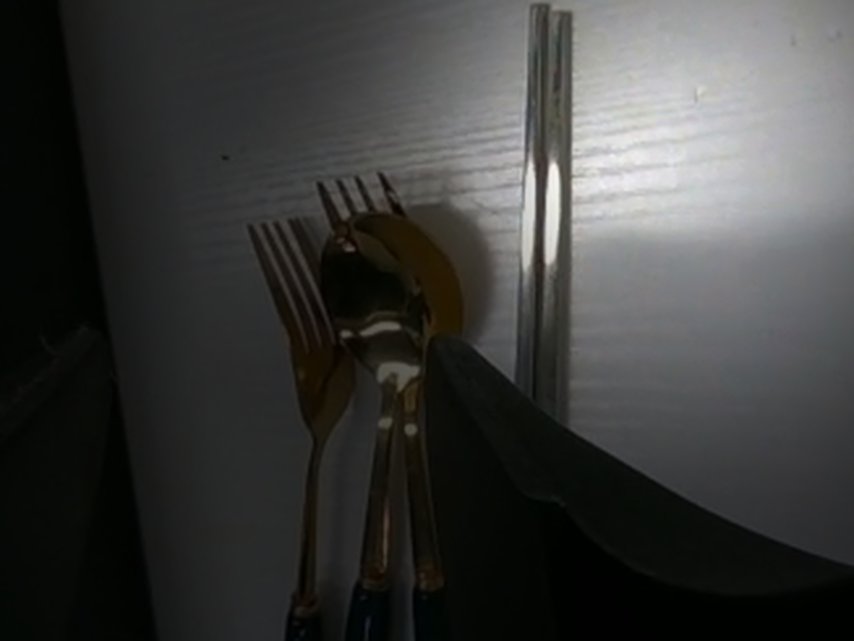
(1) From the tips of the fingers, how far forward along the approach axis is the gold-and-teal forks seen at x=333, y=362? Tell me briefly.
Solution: Roughly 6.7cm ahead of the tips.
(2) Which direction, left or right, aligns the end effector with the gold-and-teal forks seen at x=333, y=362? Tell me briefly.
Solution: Right.
